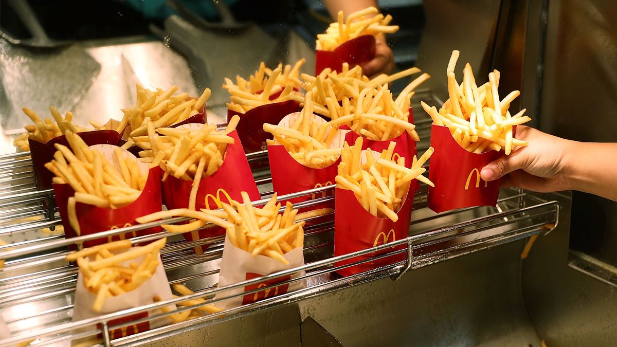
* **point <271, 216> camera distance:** 946 mm.
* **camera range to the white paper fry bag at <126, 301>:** 870 mm.
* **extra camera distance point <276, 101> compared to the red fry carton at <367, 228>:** 165 mm.
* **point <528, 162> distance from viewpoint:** 1078 mm.
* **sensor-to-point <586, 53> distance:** 1153 mm.
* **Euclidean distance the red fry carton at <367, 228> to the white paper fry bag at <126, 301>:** 303 mm.
